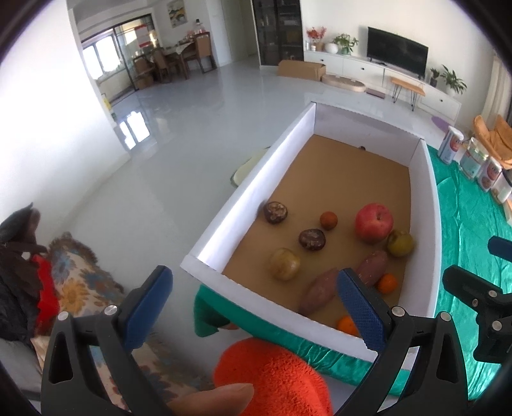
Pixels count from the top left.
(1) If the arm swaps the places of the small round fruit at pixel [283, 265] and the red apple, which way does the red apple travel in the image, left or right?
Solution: left
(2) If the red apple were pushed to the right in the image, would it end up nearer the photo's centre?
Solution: no
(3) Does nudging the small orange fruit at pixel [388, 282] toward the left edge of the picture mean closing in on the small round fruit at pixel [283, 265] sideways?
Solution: yes
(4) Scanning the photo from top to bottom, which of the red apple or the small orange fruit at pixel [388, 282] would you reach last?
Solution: the small orange fruit
